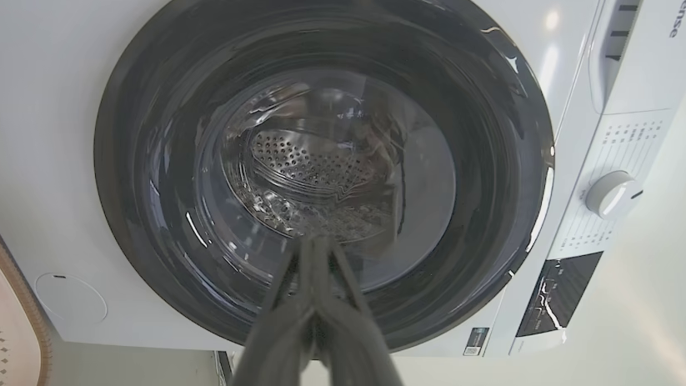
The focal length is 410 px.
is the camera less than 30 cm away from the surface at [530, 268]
Nope
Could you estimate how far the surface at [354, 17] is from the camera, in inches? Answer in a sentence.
The surface at [354, 17] is at a depth of 14.0 in.
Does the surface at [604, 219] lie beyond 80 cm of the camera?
Nope
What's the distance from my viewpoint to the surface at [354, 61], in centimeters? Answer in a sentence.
The surface at [354, 61] is at a depth of 38.7 cm.
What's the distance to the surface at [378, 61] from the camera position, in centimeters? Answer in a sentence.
In camera coordinates, the surface at [378, 61] has a depth of 38.3 cm.
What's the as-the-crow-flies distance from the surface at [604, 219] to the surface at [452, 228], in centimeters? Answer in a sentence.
The straight-line distance between the surface at [604, 219] and the surface at [452, 228] is 19.8 cm.
